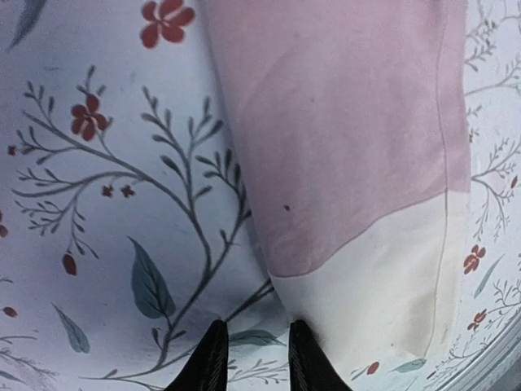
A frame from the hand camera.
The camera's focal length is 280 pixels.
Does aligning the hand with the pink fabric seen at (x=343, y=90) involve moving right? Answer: yes
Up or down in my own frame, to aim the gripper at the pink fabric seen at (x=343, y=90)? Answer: up
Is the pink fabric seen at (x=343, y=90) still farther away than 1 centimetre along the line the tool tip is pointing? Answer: yes
